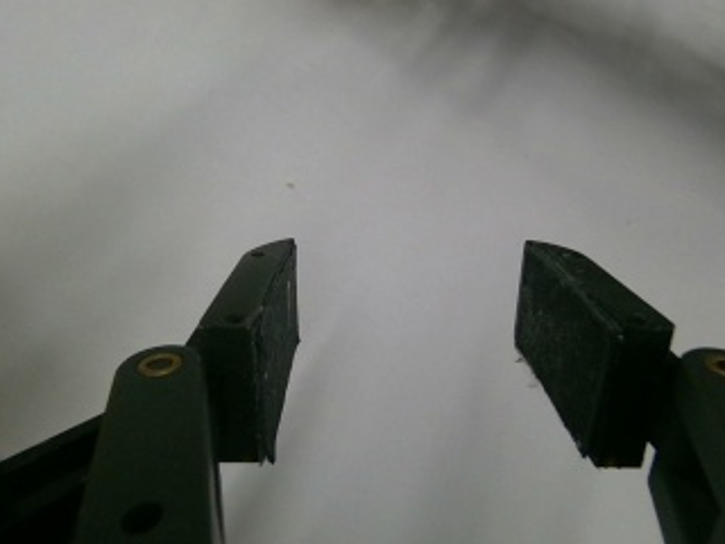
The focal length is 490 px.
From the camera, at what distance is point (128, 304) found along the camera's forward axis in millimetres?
156

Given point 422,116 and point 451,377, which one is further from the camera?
point 422,116

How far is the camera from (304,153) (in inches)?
7.96

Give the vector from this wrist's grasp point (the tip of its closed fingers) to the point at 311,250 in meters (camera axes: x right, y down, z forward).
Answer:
(-0.028, -0.010, 0.072)

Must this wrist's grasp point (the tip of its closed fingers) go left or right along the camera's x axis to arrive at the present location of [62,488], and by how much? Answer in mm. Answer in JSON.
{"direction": "left", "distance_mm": 48}

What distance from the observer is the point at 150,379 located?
6.6 cm

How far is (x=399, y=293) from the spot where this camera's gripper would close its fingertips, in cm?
7.4

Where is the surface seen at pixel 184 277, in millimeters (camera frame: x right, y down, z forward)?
(-60, 2, 165)

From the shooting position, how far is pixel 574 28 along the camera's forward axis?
0.979ft

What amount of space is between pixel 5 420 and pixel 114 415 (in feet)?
0.34

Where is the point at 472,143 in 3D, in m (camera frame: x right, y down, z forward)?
(0.052, -0.060, 0.231)

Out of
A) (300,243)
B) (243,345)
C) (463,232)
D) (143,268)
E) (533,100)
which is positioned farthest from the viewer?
(533,100)

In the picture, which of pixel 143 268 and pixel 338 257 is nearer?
pixel 143 268

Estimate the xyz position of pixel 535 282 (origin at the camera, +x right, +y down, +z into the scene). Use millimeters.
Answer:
(35, 2, 99)

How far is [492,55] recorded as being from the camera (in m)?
0.27

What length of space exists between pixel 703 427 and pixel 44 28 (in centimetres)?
24.4

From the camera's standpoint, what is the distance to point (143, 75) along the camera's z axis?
7.75 inches

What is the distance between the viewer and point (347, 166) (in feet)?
0.67

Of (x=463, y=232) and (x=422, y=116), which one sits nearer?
(x=463, y=232)

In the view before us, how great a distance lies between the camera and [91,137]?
178 millimetres

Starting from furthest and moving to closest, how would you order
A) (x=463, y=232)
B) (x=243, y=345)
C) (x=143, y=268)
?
(x=463, y=232) > (x=143, y=268) > (x=243, y=345)

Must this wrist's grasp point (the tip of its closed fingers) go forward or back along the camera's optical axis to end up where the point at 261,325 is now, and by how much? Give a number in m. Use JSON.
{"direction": "back", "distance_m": 0.034}

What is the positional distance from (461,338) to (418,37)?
16.3cm

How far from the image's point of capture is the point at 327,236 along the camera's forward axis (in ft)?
0.61

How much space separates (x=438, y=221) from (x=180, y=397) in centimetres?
15.8

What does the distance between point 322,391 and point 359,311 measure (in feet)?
0.10

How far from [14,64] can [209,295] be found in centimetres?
11.8
